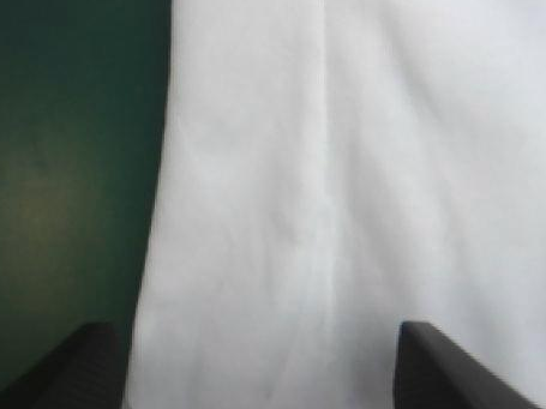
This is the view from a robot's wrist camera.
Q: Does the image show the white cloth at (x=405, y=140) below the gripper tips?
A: no
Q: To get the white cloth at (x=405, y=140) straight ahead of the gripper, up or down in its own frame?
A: up
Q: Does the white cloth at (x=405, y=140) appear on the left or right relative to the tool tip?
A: right
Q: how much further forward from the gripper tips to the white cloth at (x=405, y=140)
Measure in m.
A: 0.038
